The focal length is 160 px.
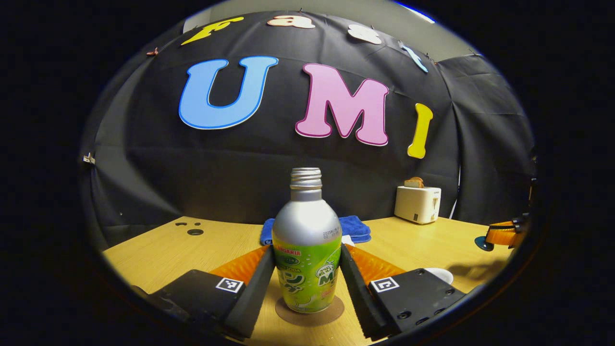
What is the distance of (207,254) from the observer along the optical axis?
0.263 meters

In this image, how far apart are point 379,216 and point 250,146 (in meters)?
0.601

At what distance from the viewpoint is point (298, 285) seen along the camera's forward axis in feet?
0.330

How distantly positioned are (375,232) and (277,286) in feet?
1.325

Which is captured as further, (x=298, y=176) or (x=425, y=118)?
(x=425, y=118)

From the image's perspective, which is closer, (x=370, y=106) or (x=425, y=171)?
(x=370, y=106)

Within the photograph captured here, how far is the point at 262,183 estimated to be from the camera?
1.481 feet

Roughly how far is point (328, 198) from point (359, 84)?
1.594ft

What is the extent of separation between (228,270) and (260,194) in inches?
15.40

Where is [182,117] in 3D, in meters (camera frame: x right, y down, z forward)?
(-0.383, -0.207, 0.326)

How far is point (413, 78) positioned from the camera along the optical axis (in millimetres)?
495

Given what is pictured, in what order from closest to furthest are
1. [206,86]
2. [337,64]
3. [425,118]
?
[206,86] < [337,64] < [425,118]

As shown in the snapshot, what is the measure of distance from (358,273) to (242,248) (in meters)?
0.344

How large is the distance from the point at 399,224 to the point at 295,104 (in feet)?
2.083

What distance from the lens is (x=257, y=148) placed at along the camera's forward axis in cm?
42.1

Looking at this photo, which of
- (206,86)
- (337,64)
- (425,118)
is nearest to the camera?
(206,86)

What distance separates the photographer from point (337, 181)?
1.666 ft

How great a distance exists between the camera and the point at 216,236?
0.369m

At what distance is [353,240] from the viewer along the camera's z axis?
396 millimetres

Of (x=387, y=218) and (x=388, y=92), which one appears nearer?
(x=388, y=92)

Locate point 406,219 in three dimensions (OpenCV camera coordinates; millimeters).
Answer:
(458, 226, 571)

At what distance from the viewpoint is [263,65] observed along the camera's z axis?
0.362 m

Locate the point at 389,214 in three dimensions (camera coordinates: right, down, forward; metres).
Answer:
(0.388, 0.202, 0.623)
